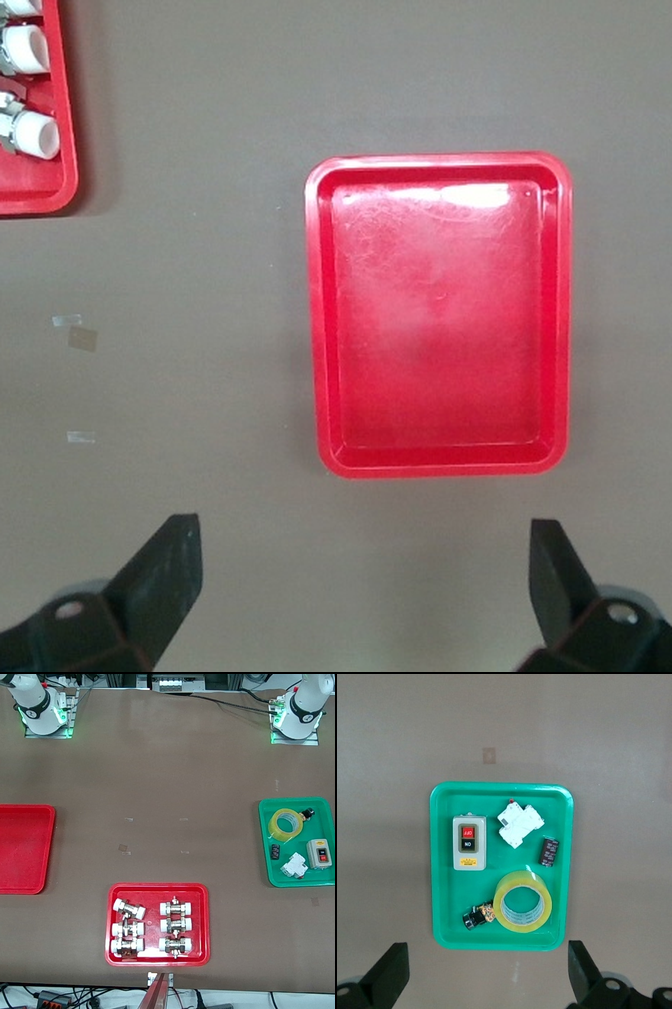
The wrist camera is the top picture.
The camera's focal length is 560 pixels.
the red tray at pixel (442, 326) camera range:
601 mm
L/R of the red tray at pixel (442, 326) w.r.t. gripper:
right
